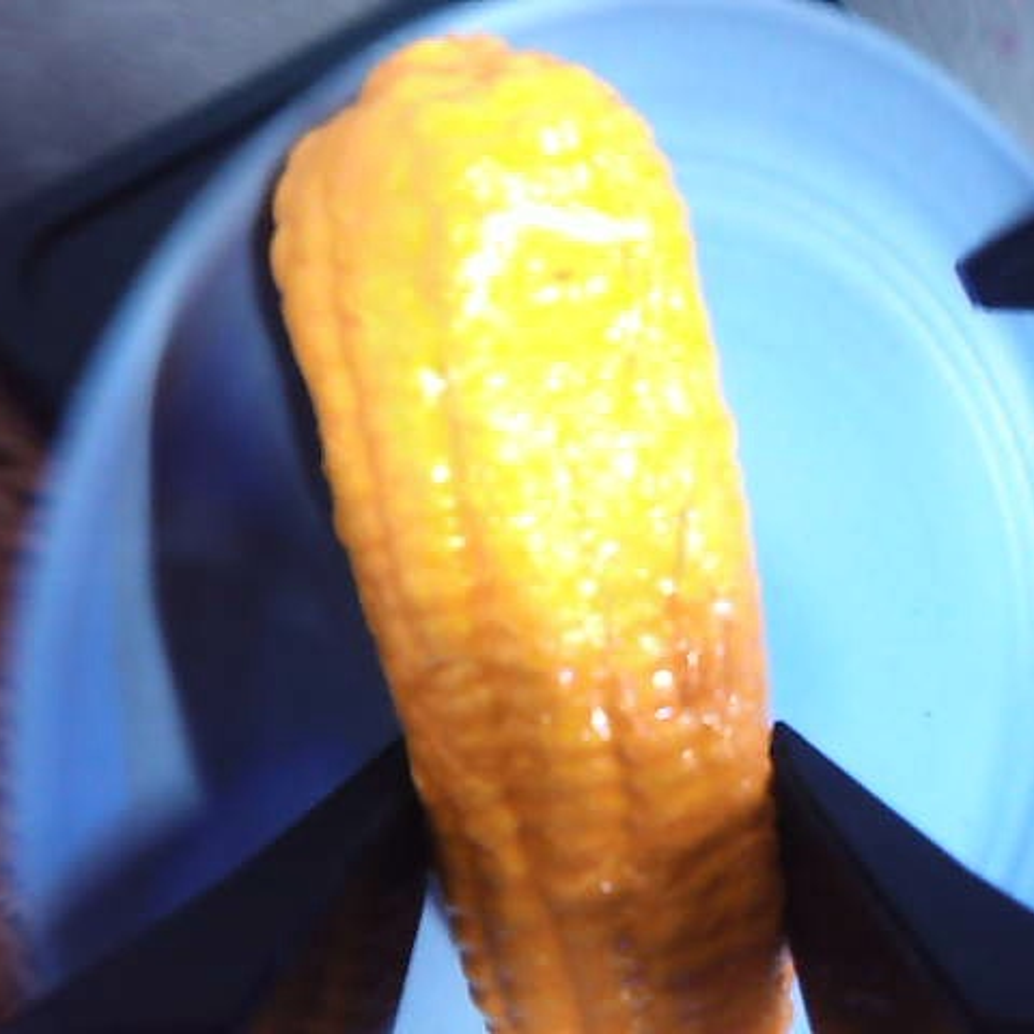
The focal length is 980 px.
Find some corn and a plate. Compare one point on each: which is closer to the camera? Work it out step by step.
Corn: at (483, 259), depth: about 8.6 cm
Plate: at (966, 485), depth: about 20.7 cm
Depths: 8.6 < 20.7
Closer to the camera: corn
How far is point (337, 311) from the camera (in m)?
0.089
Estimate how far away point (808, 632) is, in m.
0.196
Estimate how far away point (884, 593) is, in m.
0.202
